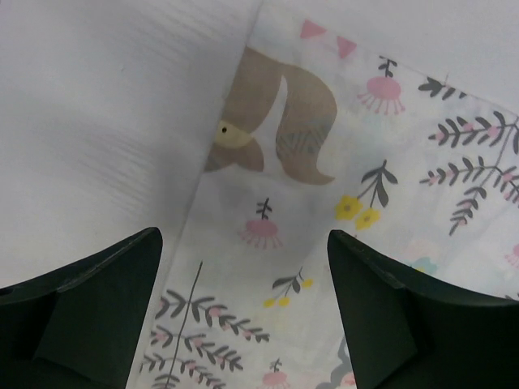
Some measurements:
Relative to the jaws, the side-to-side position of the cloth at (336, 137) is 4.6 cm right.
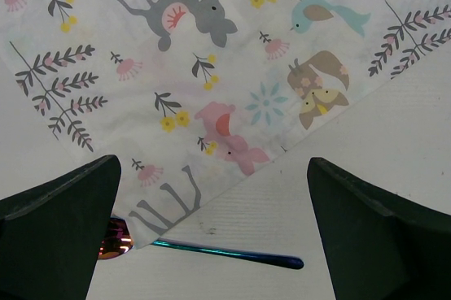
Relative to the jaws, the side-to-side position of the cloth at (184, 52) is 3.3 cm left.
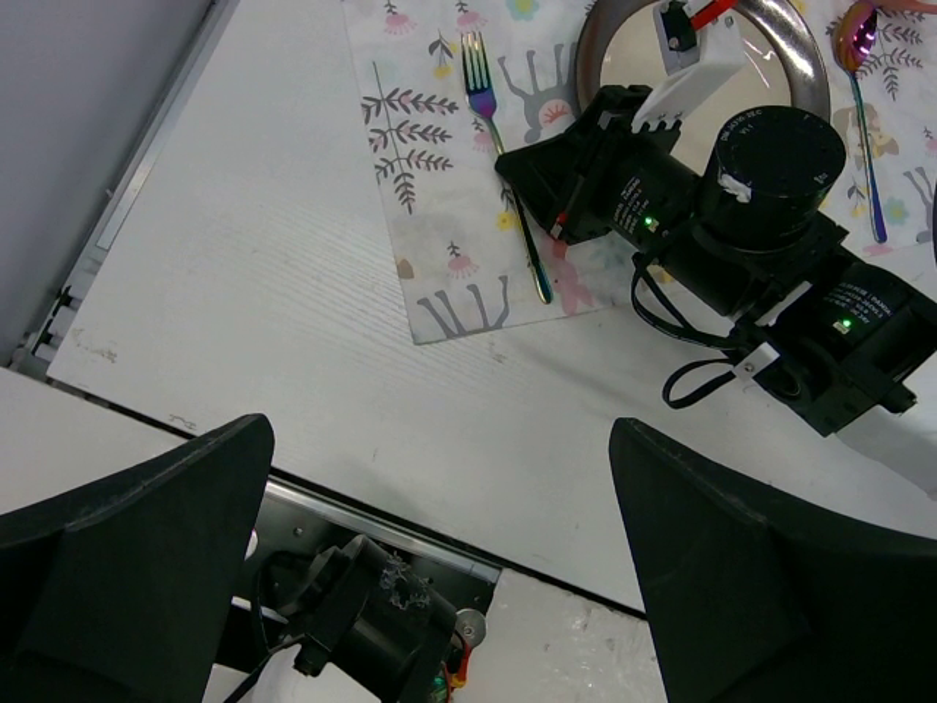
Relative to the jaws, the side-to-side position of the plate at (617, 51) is 12.8 cm right.
